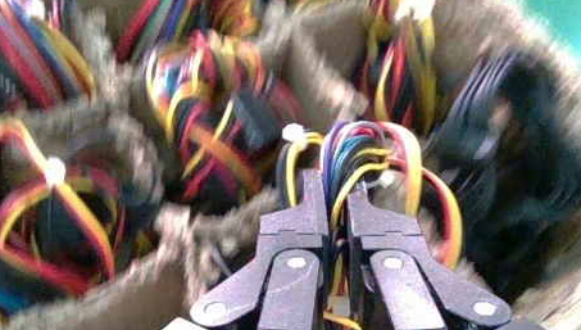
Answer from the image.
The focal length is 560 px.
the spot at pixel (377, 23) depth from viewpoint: 29.3 centimeters
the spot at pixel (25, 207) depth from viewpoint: 19.5 centimeters
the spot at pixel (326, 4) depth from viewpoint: 29.4 centimeters
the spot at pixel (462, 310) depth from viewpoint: 9.7 centimeters
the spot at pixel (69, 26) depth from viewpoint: 24.2 centimeters
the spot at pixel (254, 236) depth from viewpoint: 21.7 centimeters
